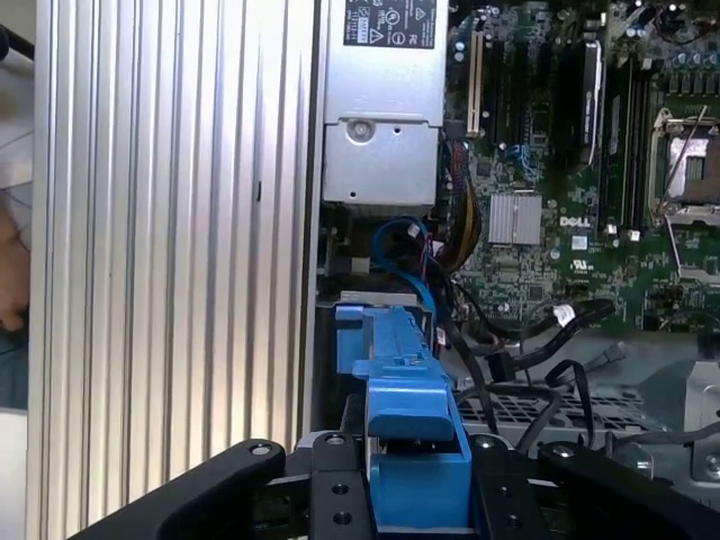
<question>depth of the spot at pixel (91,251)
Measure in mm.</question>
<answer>The camera is 430 millimetres from the spot at pixel (91,251).</answer>
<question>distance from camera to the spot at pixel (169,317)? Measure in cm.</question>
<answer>Estimated at 43.0 centimetres.</answer>
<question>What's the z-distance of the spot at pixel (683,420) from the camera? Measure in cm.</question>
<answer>Roughly 31.1 centimetres from the viewpoint.</answer>
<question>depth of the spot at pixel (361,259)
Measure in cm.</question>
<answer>31.1 centimetres.</answer>
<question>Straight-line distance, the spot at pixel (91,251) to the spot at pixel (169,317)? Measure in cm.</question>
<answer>10.0 centimetres or so.</answer>
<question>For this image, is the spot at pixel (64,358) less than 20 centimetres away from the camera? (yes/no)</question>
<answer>no</answer>
